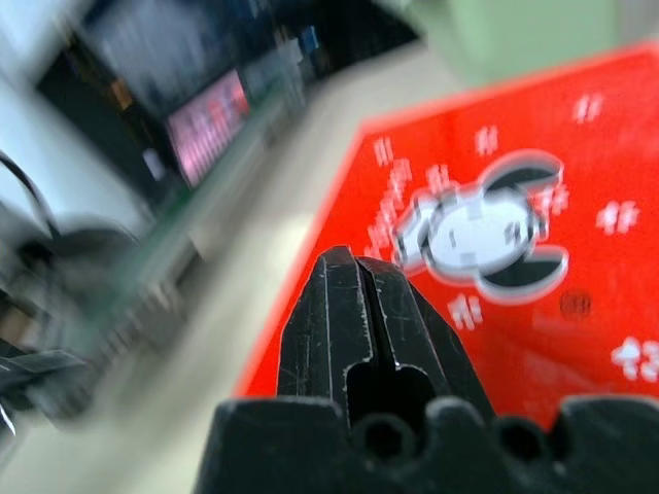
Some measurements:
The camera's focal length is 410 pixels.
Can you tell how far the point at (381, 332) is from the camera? ~6.6 cm
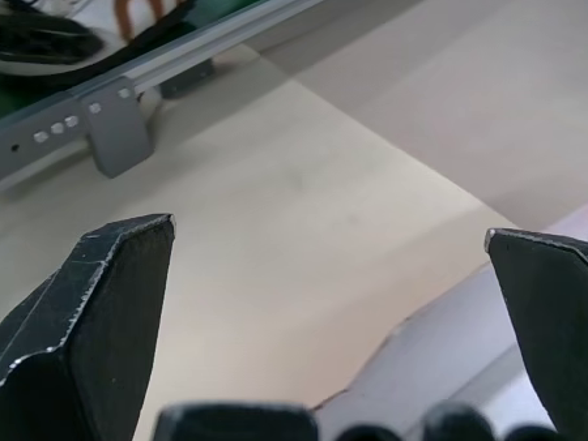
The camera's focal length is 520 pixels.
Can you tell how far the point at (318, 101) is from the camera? ~41.7 cm
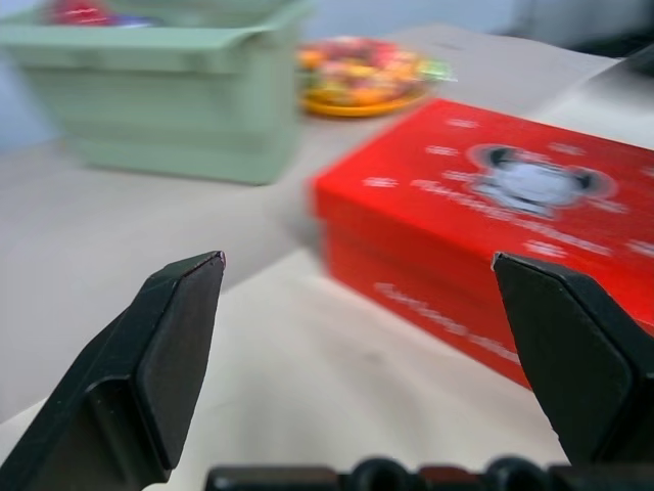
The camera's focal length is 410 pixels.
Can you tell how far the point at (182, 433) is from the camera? ~7.3 cm
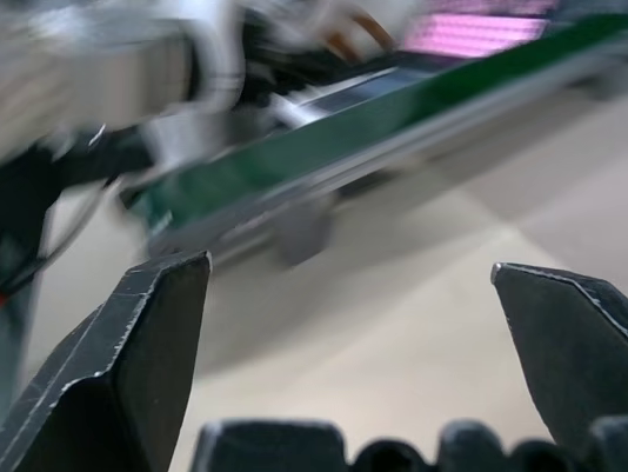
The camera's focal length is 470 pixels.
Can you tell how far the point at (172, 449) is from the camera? ~7.4 cm
